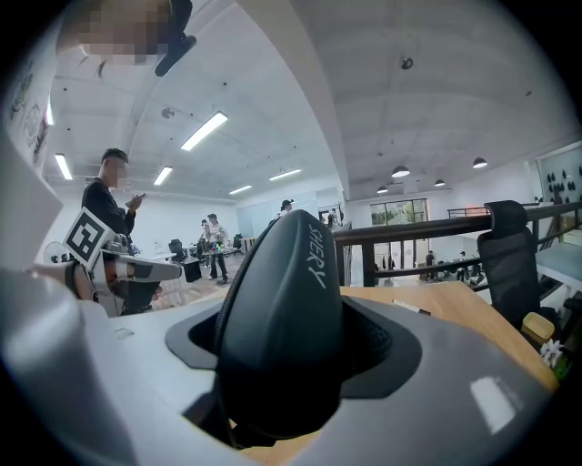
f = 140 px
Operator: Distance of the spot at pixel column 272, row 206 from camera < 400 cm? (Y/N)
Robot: N
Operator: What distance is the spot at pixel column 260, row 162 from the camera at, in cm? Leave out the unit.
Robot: 457.5
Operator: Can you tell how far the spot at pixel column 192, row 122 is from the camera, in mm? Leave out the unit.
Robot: 2107
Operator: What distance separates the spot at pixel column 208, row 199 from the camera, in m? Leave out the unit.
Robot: 5.307
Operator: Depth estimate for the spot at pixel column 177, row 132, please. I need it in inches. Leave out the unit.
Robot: 86.9
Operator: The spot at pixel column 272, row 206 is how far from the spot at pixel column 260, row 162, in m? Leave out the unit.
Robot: 1.731
